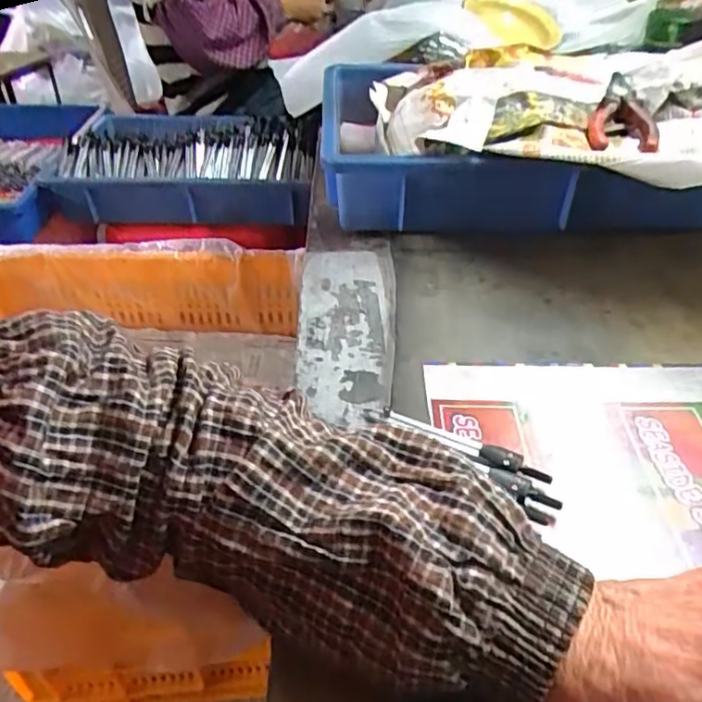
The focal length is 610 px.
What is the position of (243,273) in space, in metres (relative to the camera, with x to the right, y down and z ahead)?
(-0.136, -0.098, 0.773)

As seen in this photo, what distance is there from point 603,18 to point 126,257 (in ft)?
2.25

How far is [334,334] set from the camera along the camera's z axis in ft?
1.48

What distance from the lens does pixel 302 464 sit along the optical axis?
25.1 cm

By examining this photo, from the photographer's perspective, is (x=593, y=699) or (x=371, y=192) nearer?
(x=593, y=699)

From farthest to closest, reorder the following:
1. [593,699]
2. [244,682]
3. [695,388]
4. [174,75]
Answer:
[174,75] > [244,682] > [695,388] > [593,699]

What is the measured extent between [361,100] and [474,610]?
596 millimetres

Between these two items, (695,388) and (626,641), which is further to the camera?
(695,388)

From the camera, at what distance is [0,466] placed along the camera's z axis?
0.735 ft

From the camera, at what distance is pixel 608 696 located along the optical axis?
20.3cm

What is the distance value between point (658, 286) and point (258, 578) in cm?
40.1

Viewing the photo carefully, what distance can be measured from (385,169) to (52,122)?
87.2 cm

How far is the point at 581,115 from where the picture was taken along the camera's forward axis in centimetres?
52.3

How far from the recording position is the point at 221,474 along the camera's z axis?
25.8 cm

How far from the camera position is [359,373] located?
0.42 meters

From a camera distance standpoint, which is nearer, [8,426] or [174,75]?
[8,426]

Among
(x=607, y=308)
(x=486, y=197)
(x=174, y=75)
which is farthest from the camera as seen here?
(x=174, y=75)

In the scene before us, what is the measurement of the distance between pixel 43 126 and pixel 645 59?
100.4 cm

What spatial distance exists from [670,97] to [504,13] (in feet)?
1.13

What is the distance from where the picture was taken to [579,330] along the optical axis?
449 millimetres

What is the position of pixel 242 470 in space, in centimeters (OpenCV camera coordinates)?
(-4.3, 4.7, 24.3)

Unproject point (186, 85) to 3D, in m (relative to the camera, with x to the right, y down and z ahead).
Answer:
(-0.329, -0.532, 1.228)

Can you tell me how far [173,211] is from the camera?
909 mm
